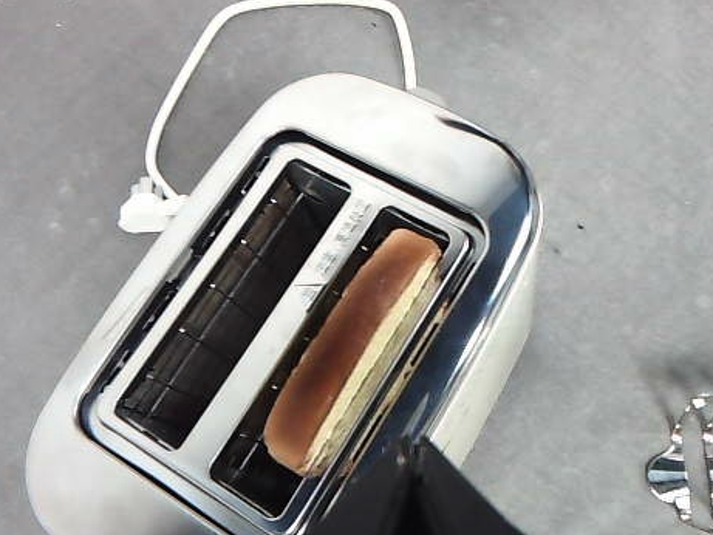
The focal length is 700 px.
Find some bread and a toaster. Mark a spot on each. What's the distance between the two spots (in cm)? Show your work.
Bread: pixel (324, 398), depth ≈ 25.7 cm
Toaster: pixel (155, 480), depth ≈ 29.4 cm
Offset in the image plane ≈ 8.4 cm
Depth offset = 29.4 − 25.7 = 3.7 cm
Straight-line distance = √(offset in the image plane² + depth offset²) = √(8.4² + 3.7²) = 9.2 cm
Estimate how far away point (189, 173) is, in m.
0.547
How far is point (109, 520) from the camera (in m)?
0.289
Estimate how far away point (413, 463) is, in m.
0.117
